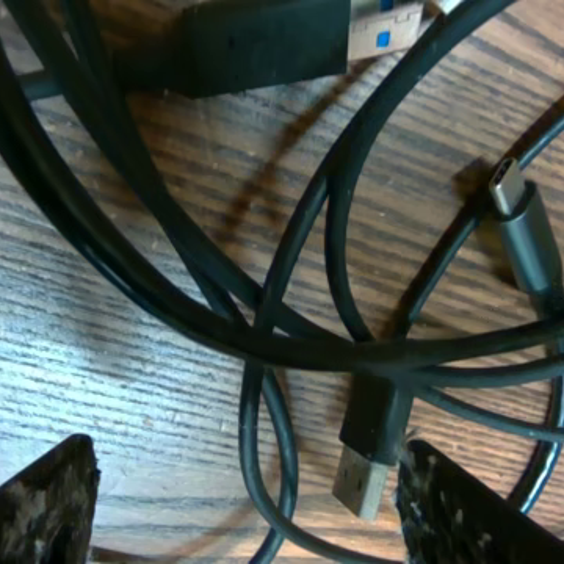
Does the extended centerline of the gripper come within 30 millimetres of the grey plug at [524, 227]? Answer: nope
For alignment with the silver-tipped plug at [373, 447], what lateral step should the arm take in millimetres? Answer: 25 to the right
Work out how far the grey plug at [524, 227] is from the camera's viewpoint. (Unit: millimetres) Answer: 96
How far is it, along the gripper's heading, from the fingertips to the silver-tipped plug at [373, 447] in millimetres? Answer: 6
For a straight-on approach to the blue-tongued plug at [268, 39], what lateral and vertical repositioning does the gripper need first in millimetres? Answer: 3 to the right, then 71 up
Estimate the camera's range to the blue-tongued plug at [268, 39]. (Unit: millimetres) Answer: 79
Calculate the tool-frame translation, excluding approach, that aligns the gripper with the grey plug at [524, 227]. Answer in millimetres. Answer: 52 to the right, then 39 up
